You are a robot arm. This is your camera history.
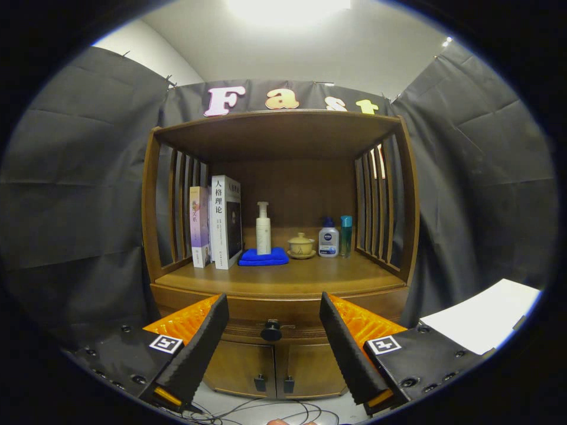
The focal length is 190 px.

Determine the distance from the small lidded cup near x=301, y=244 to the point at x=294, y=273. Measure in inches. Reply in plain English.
Measured in 3D, the distance from the small lidded cup near x=301, y=244 to the point at x=294, y=273 is 4.8 in.
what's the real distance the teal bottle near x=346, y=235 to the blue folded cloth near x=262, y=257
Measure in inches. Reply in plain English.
The direct distance between the teal bottle near x=346, y=235 and the blue folded cloth near x=262, y=257 works out to 9.8 in.
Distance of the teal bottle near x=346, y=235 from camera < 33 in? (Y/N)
Y
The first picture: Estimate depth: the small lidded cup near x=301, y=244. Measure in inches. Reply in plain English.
The camera is separated from the small lidded cup near x=301, y=244 by 21.1 in.
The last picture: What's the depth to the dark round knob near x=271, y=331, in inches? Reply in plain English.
By my estimate, the dark round knob near x=271, y=331 is 10.2 in from the camera.
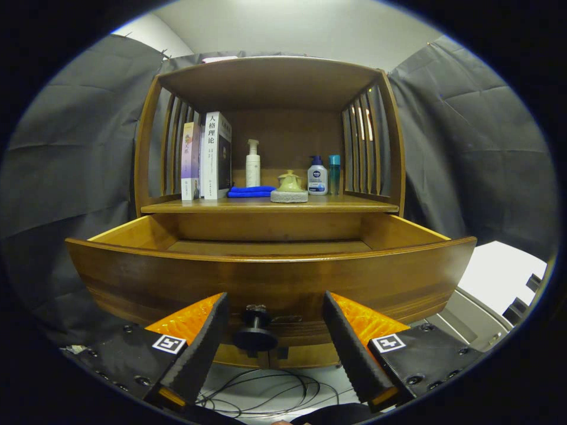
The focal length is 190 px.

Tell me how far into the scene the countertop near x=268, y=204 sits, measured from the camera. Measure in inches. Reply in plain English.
The distance between the camera and the countertop near x=268, y=204 comes out to 13.3 in.
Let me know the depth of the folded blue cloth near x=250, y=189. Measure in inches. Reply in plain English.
From where the picture was taken, the folded blue cloth near x=250, y=189 is about 19.8 in away.
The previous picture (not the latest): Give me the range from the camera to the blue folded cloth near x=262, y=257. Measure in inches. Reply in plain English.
Along the camera's viewing axis, the blue folded cloth near x=262, y=257 is 19.6 in out.
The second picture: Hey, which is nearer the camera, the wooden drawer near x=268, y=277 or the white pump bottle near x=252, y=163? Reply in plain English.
Between the white pump bottle near x=252, y=163 and the wooden drawer near x=268, y=277, the nearer to the camera turns out to be the wooden drawer.
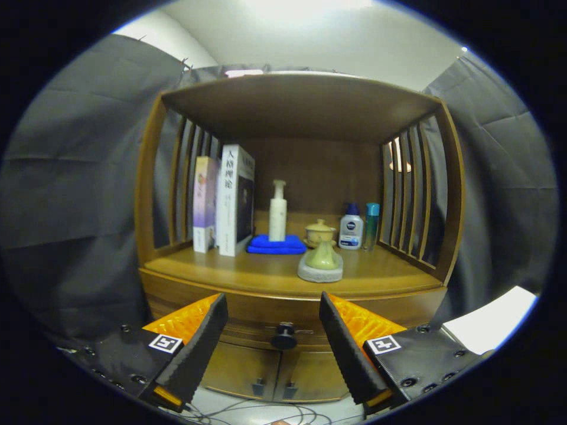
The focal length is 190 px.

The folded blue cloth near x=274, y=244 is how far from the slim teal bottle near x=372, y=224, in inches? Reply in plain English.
A straight line from the slim teal bottle near x=372, y=224 to the folded blue cloth near x=274, y=244 would be 10.0 in long.
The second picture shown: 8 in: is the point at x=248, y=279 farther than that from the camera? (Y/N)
N
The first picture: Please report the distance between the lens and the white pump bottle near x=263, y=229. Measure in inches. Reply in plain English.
The distance between the camera and the white pump bottle near x=263, y=229 comes out to 21.9 in.
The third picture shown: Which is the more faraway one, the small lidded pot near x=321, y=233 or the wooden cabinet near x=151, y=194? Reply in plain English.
Seen from the camera, of the small lidded pot near x=321, y=233 and the wooden cabinet near x=151, y=194 the further one is the small lidded pot.
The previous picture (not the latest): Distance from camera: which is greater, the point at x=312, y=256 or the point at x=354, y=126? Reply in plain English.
Of the point at x=312, y=256 and the point at x=354, y=126, the one farther from the camera is the point at x=354, y=126.
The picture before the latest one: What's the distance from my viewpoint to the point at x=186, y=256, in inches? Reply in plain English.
The point at x=186, y=256 appears at a camera distance of 5.2 in.
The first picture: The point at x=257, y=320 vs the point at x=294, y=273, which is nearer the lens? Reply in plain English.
Between the point at x=257, y=320 and the point at x=294, y=273, the one more in the foreground is the point at x=257, y=320.
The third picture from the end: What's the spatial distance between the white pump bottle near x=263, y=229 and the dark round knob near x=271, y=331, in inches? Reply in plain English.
The Euclidean distance from the white pump bottle near x=263, y=229 to the dark round knob near x=271, y=331 measures 13.5 in.
